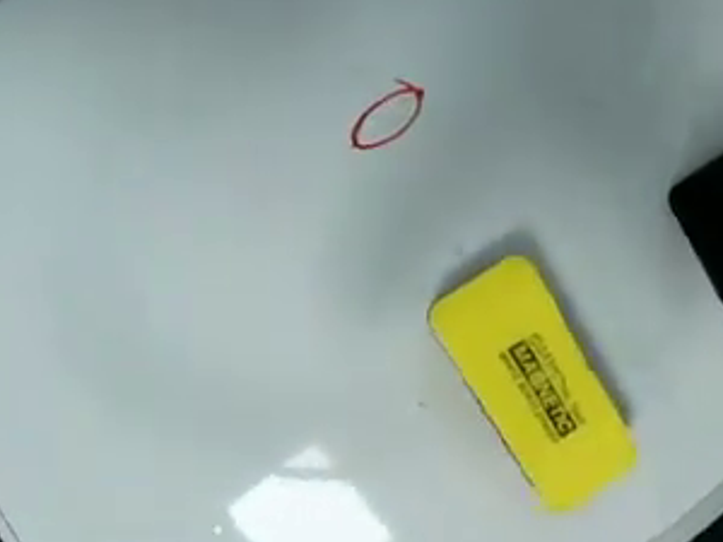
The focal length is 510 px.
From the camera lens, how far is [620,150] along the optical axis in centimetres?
22.7

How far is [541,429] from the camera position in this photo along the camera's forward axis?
0.195 meters

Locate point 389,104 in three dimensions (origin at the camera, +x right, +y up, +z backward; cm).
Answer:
(1.1, 8.2, -24.1)

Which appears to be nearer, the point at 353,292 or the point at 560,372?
the point at 560,372

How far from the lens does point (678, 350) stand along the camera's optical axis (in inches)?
8.49

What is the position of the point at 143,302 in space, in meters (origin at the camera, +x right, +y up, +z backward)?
(-0.115, -0.013, -0.248)

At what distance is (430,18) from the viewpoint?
0.798 feet

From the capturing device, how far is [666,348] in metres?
0.216

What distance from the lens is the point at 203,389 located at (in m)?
0.241

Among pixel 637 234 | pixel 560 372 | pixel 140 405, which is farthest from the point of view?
pixel 140 405

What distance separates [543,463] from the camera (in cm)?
19.4

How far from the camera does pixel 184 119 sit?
253 mm

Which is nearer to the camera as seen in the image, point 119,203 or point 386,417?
point 386,417

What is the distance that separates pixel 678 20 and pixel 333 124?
0.205 metres

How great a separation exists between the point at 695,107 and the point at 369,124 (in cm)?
17.5

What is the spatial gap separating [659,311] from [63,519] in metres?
0.360

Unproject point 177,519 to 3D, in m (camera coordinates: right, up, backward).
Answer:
(-0.106, -0.126, -0.239)

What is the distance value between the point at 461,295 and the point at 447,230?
0.042 m

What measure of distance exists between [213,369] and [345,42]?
0.176m

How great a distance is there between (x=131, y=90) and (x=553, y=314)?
254mm

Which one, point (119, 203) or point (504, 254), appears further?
point (119, 203)

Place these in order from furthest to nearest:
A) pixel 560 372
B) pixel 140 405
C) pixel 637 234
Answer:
pixel 140 405
pixel 637 234
pixel 560 372

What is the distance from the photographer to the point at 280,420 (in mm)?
236
